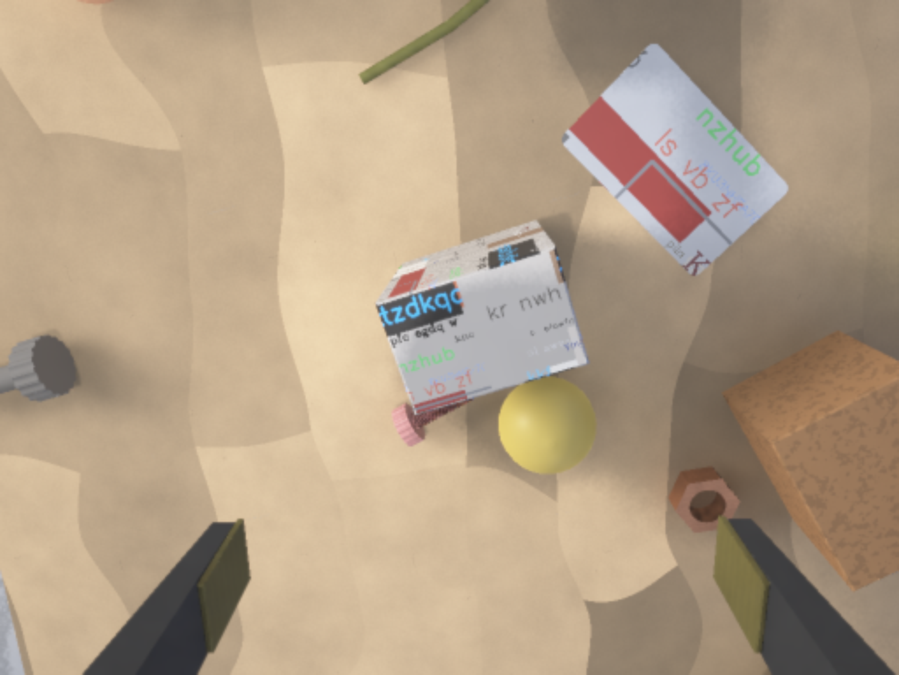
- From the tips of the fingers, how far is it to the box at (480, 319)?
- About 11.0 centimeters.
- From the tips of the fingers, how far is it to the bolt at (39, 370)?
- About 25.8 centimeters.
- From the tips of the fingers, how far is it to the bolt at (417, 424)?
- About 18.9 centimeters.
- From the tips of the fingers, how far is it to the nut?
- About 22.0 centimeters.
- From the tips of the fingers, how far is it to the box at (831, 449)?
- About 19.5 centimeters.
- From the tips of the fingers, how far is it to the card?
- About 22.0 centimeters.
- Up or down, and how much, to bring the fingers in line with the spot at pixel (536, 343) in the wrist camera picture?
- 0.9 centimeters up.
